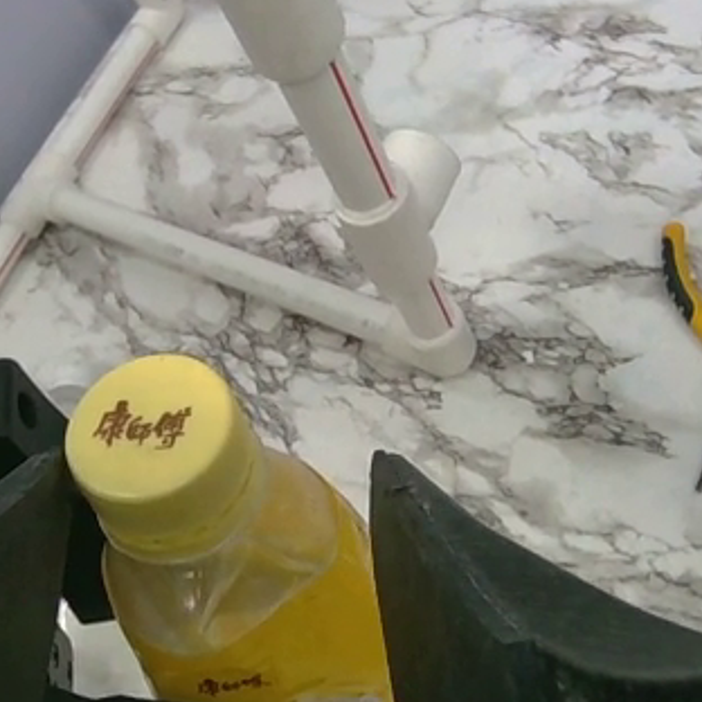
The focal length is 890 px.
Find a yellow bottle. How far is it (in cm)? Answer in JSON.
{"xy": [235, 559], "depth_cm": 15.5}
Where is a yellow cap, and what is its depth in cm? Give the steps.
Pixel: (160, 446)
Opposite edges: (115, 372), (217, 544)
Span in pixels = sqrt((217 - 115)**2 + (544 - 372)**2) = 200 px
Physical span ~ 3.3 cm
Depth = focal length * physical span / span in pixels = 890 * 3.3 / 200 = 14.7 cm
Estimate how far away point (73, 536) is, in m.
0.204
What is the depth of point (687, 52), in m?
0.537
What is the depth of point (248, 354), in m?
0.578
